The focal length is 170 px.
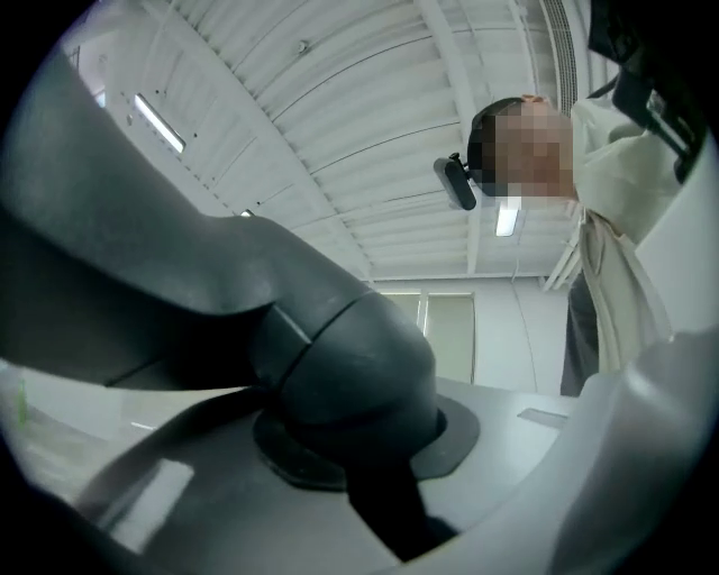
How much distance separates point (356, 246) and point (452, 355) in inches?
88.55

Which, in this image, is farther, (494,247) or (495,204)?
(494,247)

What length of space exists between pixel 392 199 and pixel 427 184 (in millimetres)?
434

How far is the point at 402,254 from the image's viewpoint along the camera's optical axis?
2.665 metres

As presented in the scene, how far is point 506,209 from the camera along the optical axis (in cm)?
118.7

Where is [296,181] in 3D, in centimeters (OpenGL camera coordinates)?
(-68.5, 116.2, -165.5)

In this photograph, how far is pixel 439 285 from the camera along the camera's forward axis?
2.770 meters

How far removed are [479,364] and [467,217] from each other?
1947mm

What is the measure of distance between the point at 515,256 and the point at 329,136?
284.1 cm

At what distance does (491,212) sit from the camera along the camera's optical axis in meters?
1.568

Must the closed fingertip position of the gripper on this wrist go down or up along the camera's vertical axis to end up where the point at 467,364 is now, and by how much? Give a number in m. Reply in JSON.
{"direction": "down", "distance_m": 1.088}

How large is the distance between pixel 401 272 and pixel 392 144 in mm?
2006

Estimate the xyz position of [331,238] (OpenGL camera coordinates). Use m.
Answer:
(-0.422, 0.772, -2.718)

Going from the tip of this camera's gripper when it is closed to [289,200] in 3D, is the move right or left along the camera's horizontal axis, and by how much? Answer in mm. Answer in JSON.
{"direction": "left", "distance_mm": 965}

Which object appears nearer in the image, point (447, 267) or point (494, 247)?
point (494, 247)

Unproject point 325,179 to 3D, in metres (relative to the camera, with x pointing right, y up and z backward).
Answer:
(-0.384, 1.264, -1.802)

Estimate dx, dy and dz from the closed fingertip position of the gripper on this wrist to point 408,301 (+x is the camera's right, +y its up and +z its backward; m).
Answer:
(0.888, -0.233, -2.803)

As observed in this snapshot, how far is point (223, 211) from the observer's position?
8.254ft

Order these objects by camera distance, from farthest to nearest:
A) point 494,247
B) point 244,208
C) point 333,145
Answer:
point 244,208 > point 494,247 > point 333,145

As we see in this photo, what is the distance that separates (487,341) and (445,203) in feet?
6.402

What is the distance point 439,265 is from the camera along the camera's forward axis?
266.1 centimetres

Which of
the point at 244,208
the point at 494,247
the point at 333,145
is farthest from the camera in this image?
the point at 244,208

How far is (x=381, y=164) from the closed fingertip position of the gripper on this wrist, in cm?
192.1

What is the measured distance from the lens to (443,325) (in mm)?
2494

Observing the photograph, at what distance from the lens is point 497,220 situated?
133.9 cm

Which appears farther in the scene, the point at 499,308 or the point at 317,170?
the point at 499,308

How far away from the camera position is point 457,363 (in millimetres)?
2133
